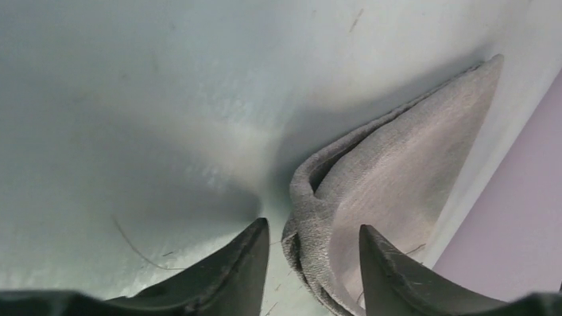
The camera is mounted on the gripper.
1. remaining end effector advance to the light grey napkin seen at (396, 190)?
7 centimetres
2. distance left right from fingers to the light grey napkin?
right 6 centimetres
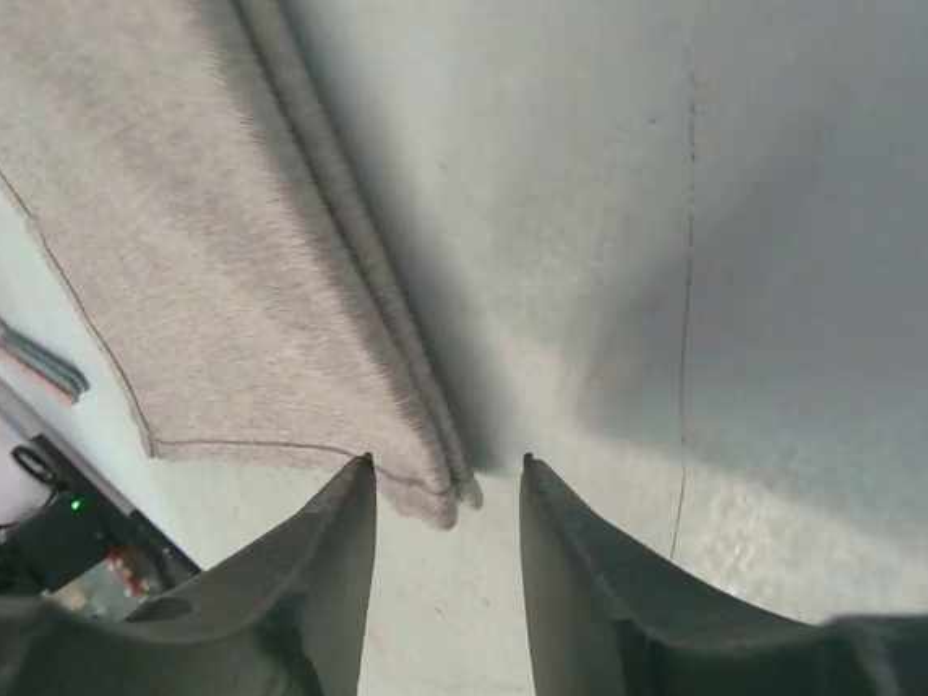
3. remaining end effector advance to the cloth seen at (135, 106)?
11 centimetres
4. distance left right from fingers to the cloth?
left 9 centimetres
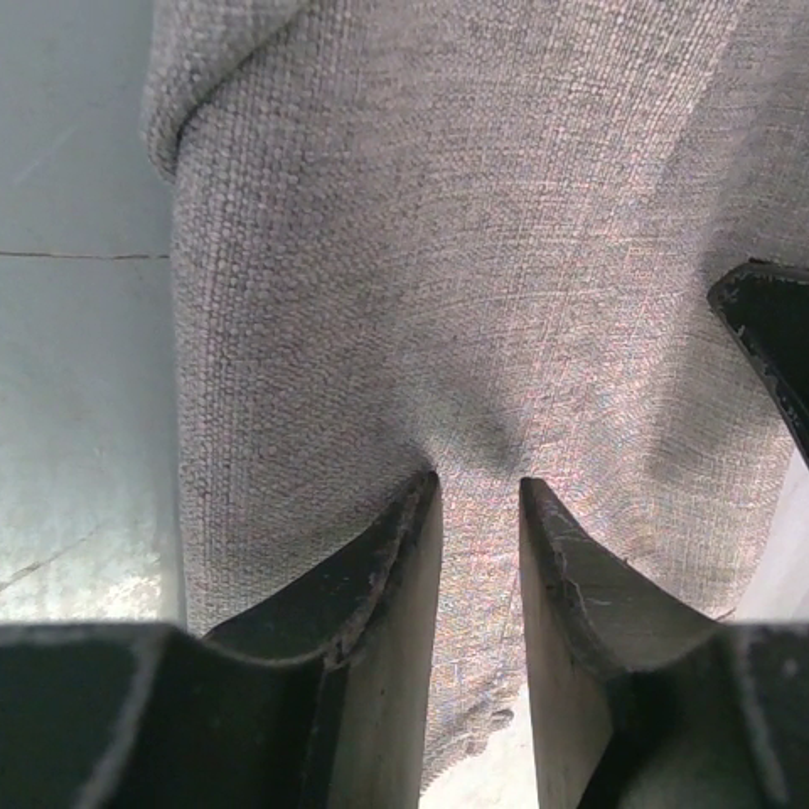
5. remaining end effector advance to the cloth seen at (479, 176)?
2 centimetres
